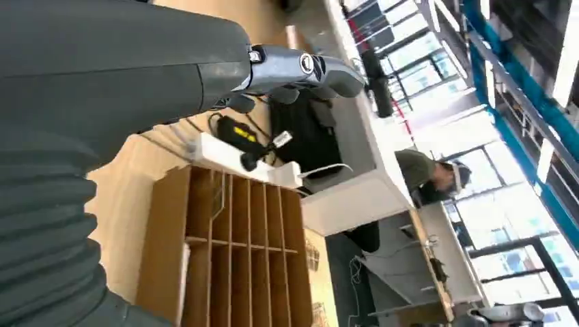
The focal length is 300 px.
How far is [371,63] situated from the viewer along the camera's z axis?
0.80 m

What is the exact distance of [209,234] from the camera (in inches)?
13.05

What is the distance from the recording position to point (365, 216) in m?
0.75

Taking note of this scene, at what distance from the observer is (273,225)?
1.372ft

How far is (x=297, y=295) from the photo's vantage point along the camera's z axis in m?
0.39

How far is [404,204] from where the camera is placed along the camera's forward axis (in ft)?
2.30
